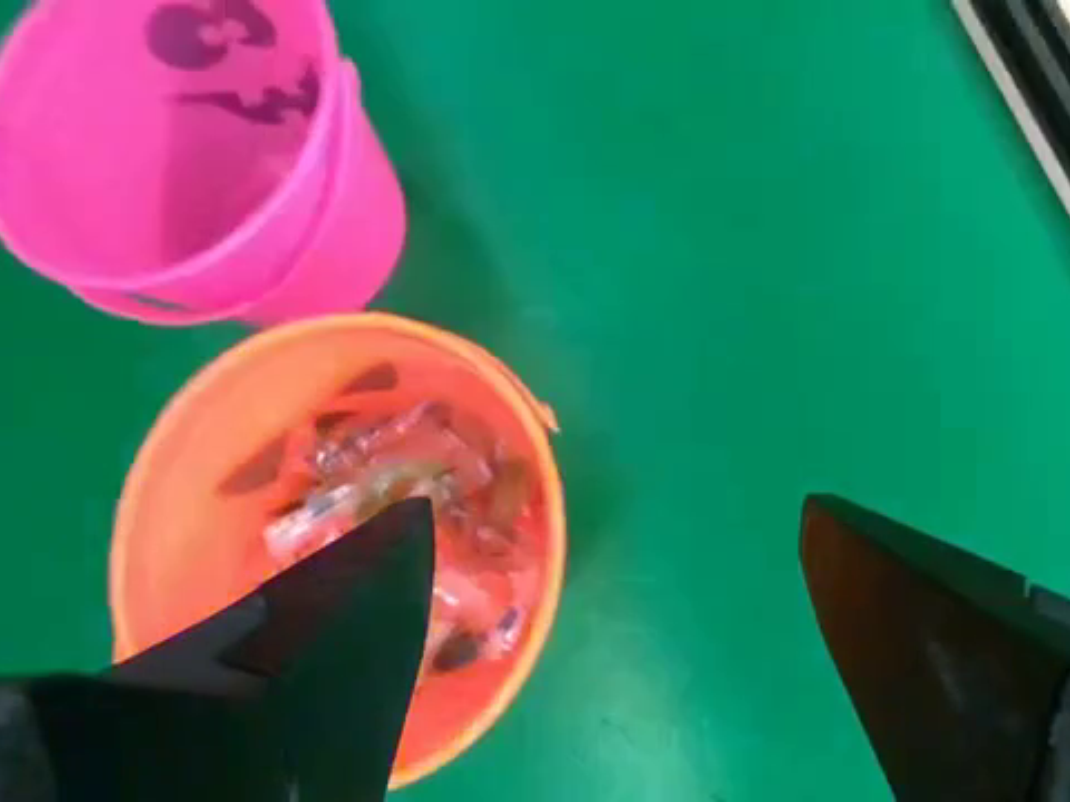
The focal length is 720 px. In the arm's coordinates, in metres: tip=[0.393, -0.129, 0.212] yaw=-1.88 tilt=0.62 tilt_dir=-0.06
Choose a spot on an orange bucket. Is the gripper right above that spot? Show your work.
Orange bucket: at (203, 517)
Spot straight below the gripper: (669, 560)
Offset right in the picture: about -0.166 m
Offset up in the picture: about 0.014 m
Picture right, in the arm's axes = (cos(yaw), sin(yaw)) = (cos(-1.88), sin(-1.88)) = (-0.304, -0.953)
Picture up, in the arm's axes = (-sin(yaw), cos(yaw)) = (0.953, -0.304)
Move = offset right * picture right + offset up * picture up = -0.166 * (-0.304, -0.953) + 0.014 * (0.953, -0.304) = (0.064, 0.154) m
Goal = tip + move = (0.393, -0.129) + (0.064, 0.154) = (0.457, 0.025) m
Distance to move = sqrt(0.064^2 + 0.154^2) = 0.167 m
Lined up (within 0.02 m)? 0.167 >= 0.02, so no
